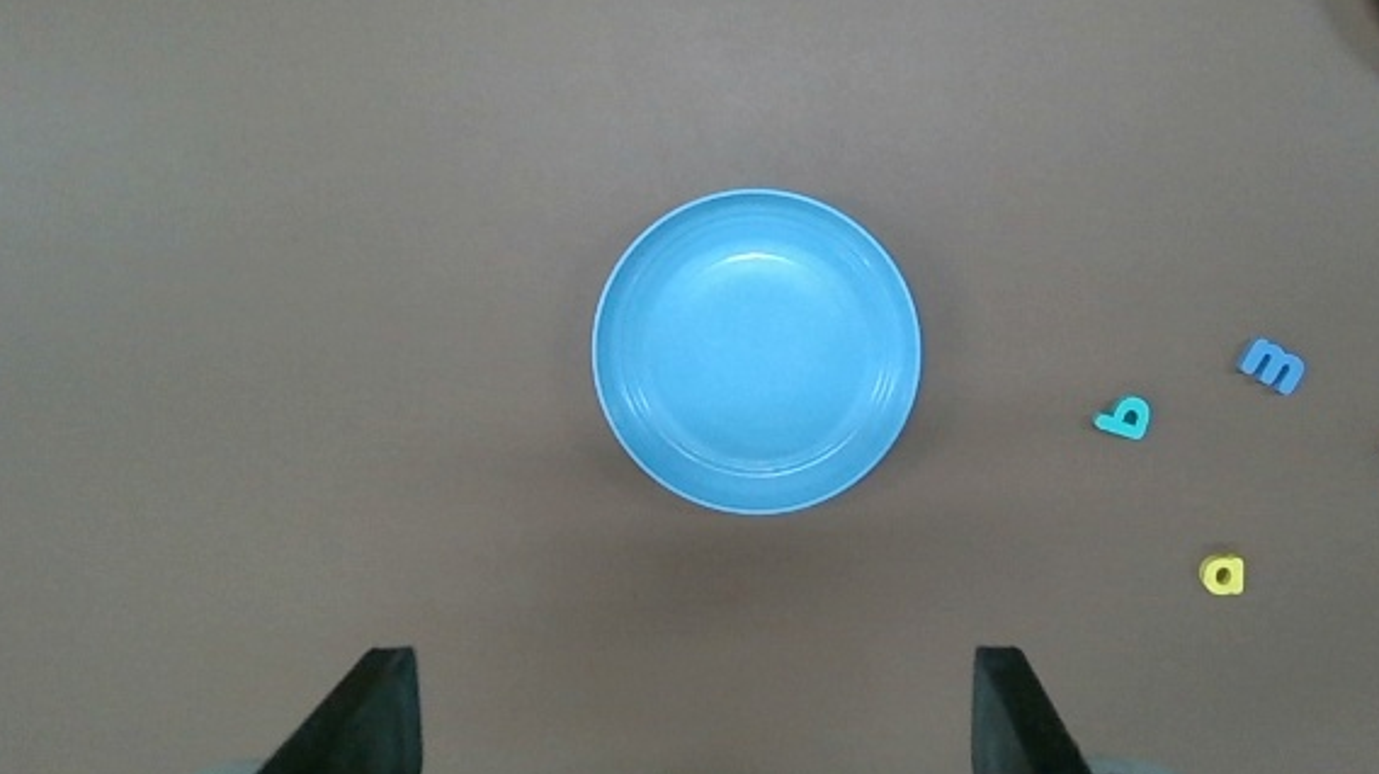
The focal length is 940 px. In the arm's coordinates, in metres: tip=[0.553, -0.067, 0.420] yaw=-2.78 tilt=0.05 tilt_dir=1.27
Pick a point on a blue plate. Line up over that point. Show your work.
Blue plate: pixel (756, 353)
Where the gripper would land: (762, 327)
Offset right in the image ≈ -0.005 m
Offset up in the image ≈ -0.015 m
Image right, in the arm's axes = (cos(yaw), sin(yaw)) = (cos(-2.78), sin(-2.78)) = (-0.935, -0.354)
Image up, in the arm's axes = (-sin(yaw), cos(yaw)) = (0.354, -0.935)
Move = offset right × image right + offset up × image up = -0.005 × (-0.935, -0.354) + (-0.015) × (0.354, -0.935) = (-0.001, 0.016) m
New position = tip + move = (0.553, -0.067) + (-0.001, 0.016) = (0.552, -0.051) m
Distance to move = √((-0.001)² + 0.016²) = 0.016 m
Lined up to begin with (within 0.02 m)? 0.016 < 0.02, so yes
